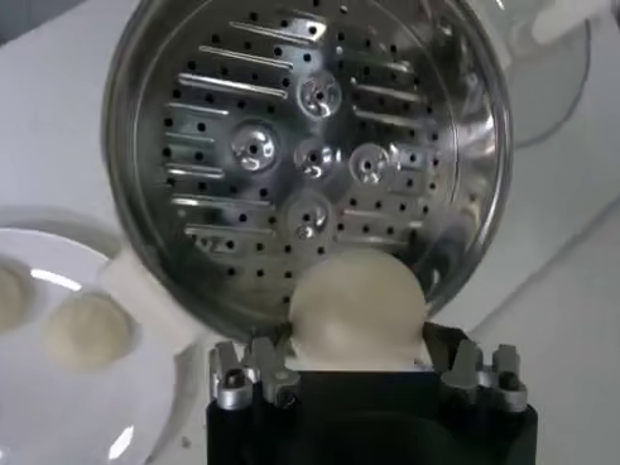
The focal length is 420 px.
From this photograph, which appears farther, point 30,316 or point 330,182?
point 30,316

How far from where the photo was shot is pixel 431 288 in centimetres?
33.9

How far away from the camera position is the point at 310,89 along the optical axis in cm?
35.0

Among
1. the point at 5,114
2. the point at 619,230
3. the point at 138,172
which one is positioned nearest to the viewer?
the point at 138,172

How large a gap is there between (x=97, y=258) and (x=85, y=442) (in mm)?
204

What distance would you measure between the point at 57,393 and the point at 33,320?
3.25 inches

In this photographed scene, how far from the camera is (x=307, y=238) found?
0.365 meters

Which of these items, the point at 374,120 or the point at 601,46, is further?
the point at 601,46

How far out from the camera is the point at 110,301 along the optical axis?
1.485 ft

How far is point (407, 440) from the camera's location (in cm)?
12.5

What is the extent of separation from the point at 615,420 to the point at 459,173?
29.3 cm

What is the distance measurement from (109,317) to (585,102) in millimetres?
708

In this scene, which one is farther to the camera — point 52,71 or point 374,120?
point 52,71

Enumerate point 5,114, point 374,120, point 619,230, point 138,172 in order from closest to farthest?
point 138,172 < point 374,120 < point 5,114 < point 619,230

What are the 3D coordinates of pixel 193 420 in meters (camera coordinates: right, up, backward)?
(-0.135, -0.219, -0.495)

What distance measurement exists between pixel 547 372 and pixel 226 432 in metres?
0.451

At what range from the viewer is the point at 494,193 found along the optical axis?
33.0cm

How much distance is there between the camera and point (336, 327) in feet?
0.733

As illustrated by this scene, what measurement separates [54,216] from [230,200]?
21.8cm

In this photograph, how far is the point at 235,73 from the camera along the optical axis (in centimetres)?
33.5

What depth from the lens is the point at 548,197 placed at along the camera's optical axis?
23.70 inches

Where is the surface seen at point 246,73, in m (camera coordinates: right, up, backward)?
(-0.050, 0.126, -0.338)

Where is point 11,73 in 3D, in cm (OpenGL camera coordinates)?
(-28.8, 15.4, -42.6)
